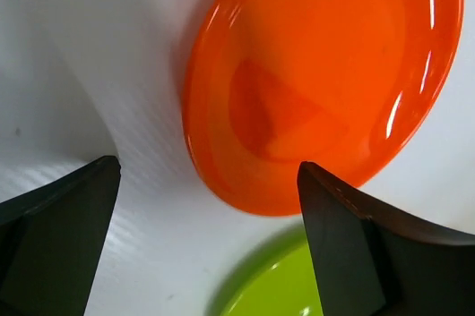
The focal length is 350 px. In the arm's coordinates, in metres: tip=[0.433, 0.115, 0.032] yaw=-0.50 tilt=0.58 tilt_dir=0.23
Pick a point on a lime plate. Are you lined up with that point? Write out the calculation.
Lime plate: pixel (279, 303)
Where the gripper would land: (196, 153)
Error right in the image: about 0.063 m
Error up in the image: about -0.153 m
Image right, in the arm's axes = (cos(yaw), sin(yaw)) = (cos(-0.50), sin(-0.50)) = (0.878, -0.479)
Image up, in the arm's axes = (-sin(yaw), cos(yaw)) = (0.479, 0.878)
Move = error right * image right + error up * image up = 0.063 * (0.878, -0.479) + (-0.153) * (0.479, 0.878) = (-0.018, -0.165) m
New position = tip + move = (0.433, 0.115) + (-0.018, -0.165) = (0.415, -0.050) m
Length of the move = sqrt((-0.018)^2 + (-0.165)^2) = 0.166 m
Lined up (within 0.02 m)? 0.166 >= 0.02, so no
